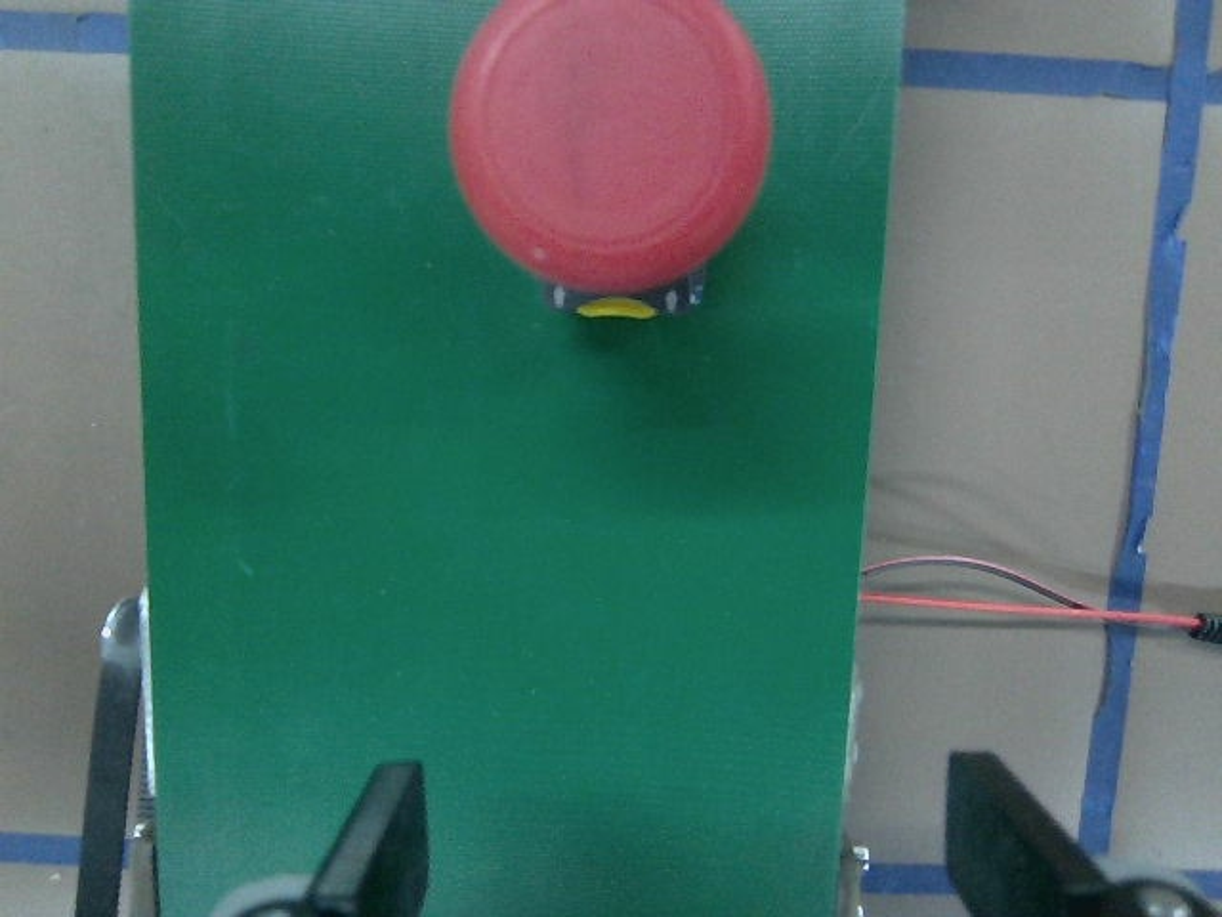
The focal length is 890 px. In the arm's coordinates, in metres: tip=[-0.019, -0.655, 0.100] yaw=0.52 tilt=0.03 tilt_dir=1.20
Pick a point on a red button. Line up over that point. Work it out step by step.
Red button: pixel (613, 119)
Spot straight below the gripper: (668, 717)
Offset right in the picture: about -0.010 m
Offset up in the picture: about 0.109 m
Picture right, in the arm's axes = (cos(yaw), sin(yaw)) = (cos(0.52), sin(0.52)) = (0.868, 0.497)
Picture up, in the arm's axes = (-sin(yaw), cos(yaw)) = (-0.497, 0.868)
Move = offset right * picture right + offset up * picture up = -0.010 * (0.868, 0.497) + 0.109 * (-0.497, 0.868) = (-0.063, 0.090) m
New position = tip + move = (-0.019, -0.655) + (-0.063, 0.090) = (-0.082, -0.565) m
Distance to move = sqrt((-0.063)^2 + 0.090^2) = 0.110 m
Already lined up (within 0.02 m)? 0.110 >= 0.02, so no
